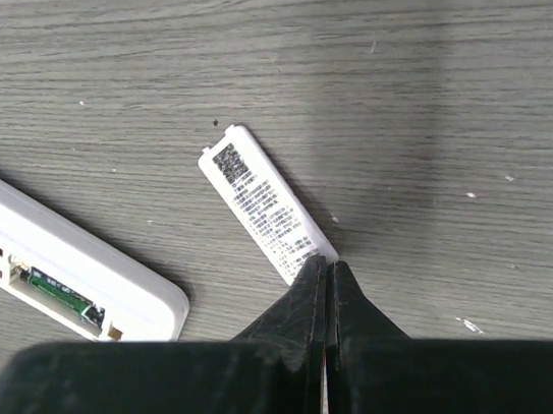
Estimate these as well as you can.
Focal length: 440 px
Prompt: I want to know how far the spot at (x=493, y=334) is from the spot at (x=190, y=212). Give it in centimeters.
Response: 11.9cm

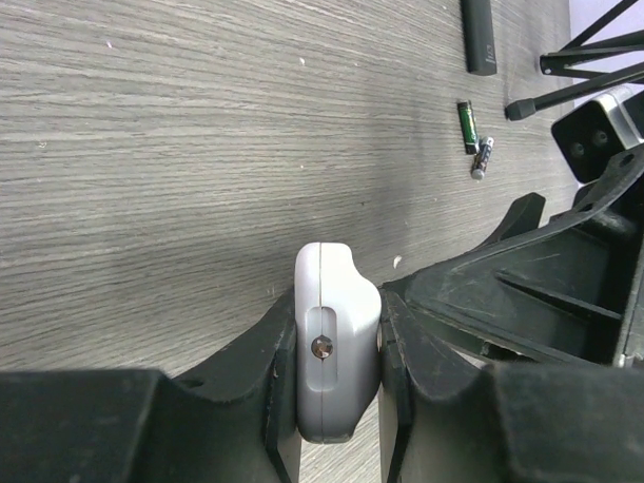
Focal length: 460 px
Prompt: I want to know how far the spot at (x=423, y=362) is from the spot at (x=605, y=52). Give it in centimeters.
Response: 49.6cm

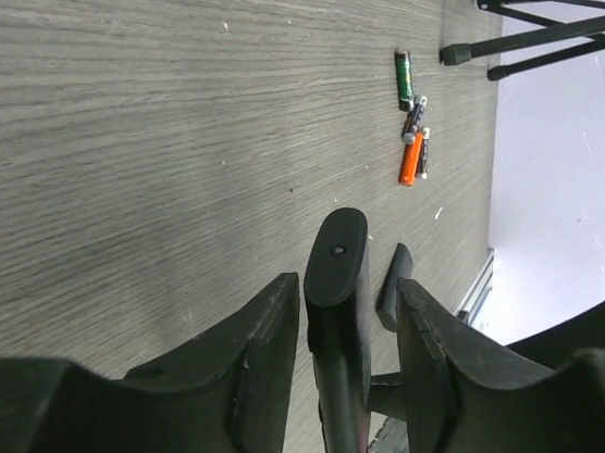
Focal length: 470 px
Prompt: I want to know how far the spot at (x=173, y=251) is from the spot at (x=504, y=115). Give it in centimeters.
Response: 64.6cm

